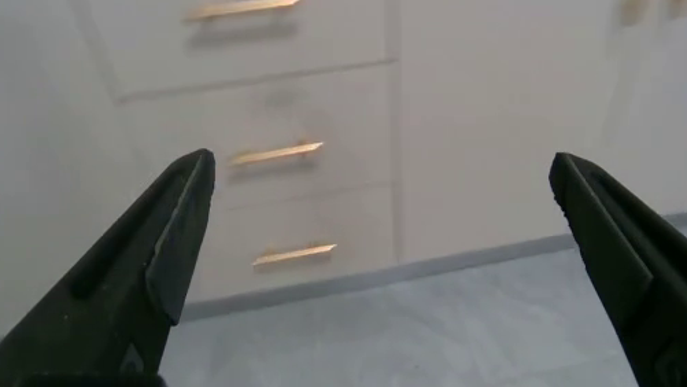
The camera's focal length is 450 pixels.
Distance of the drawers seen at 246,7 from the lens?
61.8 cm
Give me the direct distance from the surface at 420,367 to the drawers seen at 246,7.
70.4 cm
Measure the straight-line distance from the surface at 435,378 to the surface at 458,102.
51.8 cm
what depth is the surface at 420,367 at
86.9 cm
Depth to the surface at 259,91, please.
71.1 cm
